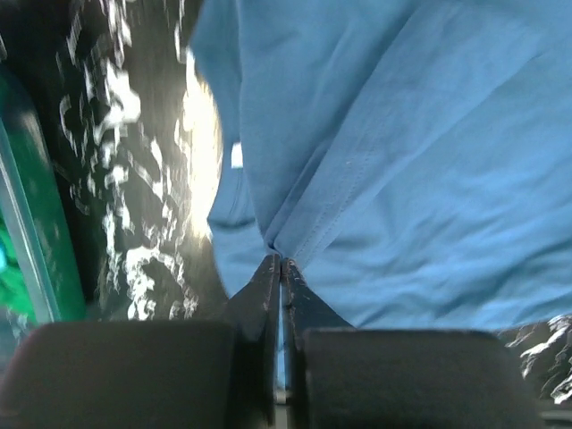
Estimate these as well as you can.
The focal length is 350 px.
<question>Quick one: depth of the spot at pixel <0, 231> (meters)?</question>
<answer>0.251 meters</answer>
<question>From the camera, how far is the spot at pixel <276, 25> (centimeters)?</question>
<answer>23.7 centimeters</answer>
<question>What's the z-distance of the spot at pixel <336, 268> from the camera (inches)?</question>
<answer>12.8 inches</answer>
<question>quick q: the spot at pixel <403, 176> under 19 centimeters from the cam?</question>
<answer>nope</answer>
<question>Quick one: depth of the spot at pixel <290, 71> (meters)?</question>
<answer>0.250 meters</answer>
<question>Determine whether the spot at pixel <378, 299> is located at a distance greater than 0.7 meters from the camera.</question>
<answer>nope</answer>
